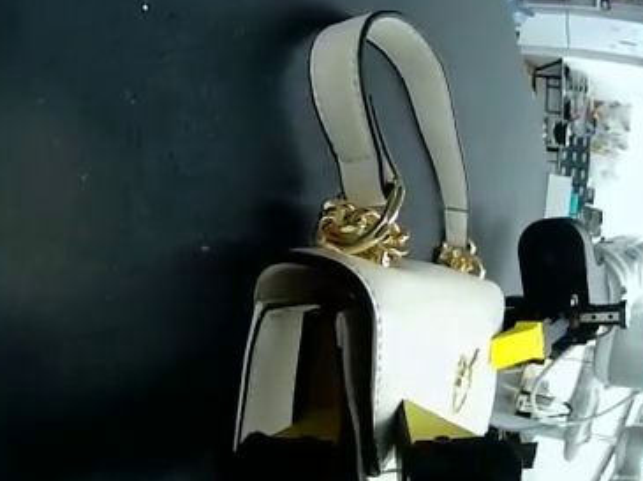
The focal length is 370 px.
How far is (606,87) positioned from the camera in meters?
4.05

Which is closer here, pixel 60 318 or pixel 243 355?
pixel 60 318

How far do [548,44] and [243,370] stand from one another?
534.9 centimetres

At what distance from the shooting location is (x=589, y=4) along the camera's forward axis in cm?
277.6

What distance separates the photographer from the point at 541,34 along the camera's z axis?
355.5 centimetres

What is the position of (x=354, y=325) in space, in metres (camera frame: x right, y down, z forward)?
(0.008, 0.022, 0.094)

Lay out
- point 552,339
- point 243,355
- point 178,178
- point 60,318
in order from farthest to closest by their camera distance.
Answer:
point 552,339 > point 243,355 > point 178,178 > point 60,318

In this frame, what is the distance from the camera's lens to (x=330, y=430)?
0.289ft

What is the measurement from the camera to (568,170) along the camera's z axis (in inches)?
174.87

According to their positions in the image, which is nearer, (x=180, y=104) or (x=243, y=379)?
(x=180, y=104)

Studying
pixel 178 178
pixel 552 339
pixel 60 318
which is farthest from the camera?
pixel 552 339

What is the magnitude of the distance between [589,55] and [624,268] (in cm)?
527.1

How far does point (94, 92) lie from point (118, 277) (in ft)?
0.14

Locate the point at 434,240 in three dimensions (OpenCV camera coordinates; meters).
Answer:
(0.071, -0.001, 0.230)

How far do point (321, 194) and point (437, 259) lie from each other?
0.13 metres

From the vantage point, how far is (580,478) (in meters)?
3.50

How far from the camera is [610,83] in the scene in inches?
157.68

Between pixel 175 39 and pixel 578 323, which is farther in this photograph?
pixel 578 323

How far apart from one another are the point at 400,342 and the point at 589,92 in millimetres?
6171

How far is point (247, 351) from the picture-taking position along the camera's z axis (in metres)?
0.11

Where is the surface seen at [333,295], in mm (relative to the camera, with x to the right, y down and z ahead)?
(3, 14, 99)

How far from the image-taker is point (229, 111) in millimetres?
97
